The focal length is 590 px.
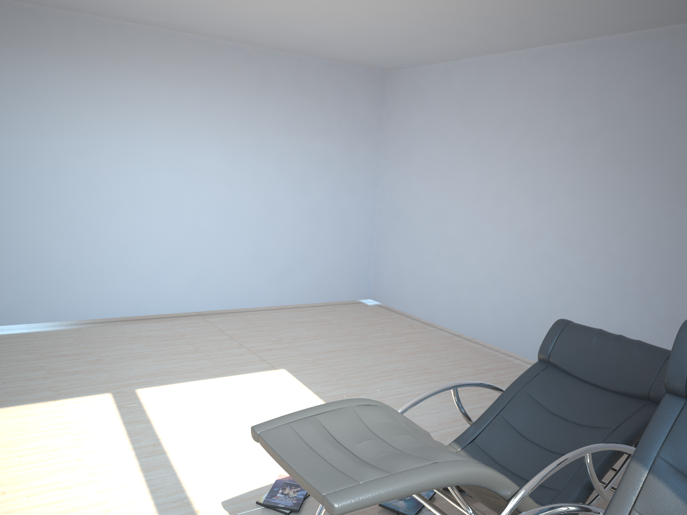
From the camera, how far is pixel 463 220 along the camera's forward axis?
20.8 ft

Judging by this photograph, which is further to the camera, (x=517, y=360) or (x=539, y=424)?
(x=517, y=360)

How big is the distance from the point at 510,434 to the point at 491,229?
3374 mm

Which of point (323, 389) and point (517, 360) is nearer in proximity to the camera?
point (323, 389)

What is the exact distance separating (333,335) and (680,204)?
3336mm

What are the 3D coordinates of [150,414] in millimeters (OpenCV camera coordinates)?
(-1279, 1039, 3947)

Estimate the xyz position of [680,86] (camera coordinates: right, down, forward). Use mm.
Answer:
(2512, -1277, 4434)

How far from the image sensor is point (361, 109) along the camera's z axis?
7.27m

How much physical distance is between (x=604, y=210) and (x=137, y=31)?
4.59 metres

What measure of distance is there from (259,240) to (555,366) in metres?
4.24

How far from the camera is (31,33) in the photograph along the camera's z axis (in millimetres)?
5262

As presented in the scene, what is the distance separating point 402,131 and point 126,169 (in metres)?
3.20

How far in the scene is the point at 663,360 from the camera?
2.80 metres

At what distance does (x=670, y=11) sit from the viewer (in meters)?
4.12

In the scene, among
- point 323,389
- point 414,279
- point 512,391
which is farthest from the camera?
point 414,279

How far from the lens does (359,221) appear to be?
7511 millimetres

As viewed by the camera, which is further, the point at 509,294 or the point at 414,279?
the point at 414,279

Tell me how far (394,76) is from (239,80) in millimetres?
1992

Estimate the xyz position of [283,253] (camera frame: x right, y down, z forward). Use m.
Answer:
(-0.71, -0.04, 7.00)

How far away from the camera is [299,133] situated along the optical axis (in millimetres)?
6858

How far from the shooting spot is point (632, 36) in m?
4.73

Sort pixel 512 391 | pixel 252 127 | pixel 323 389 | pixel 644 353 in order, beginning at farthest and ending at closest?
1. pixel 252 127
2. pixel 323 389
3. pixel 512 391
4. pixel 644 353

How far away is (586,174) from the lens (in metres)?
5.11
